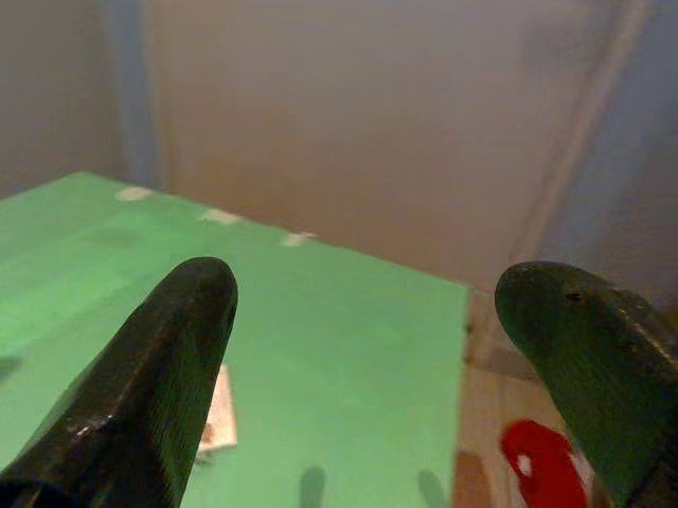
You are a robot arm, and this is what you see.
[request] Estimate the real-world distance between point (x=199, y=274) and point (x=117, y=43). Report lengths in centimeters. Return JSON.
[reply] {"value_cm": 112.3}
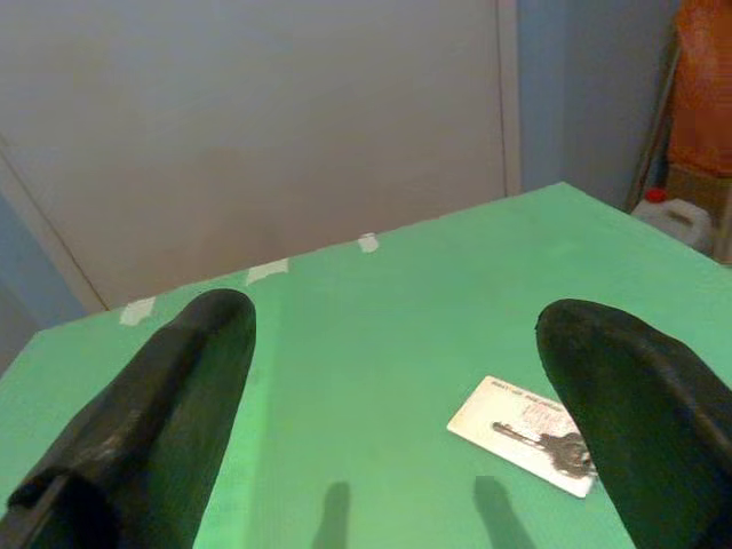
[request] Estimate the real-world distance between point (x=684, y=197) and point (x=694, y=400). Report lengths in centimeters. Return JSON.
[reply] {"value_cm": 110.4}
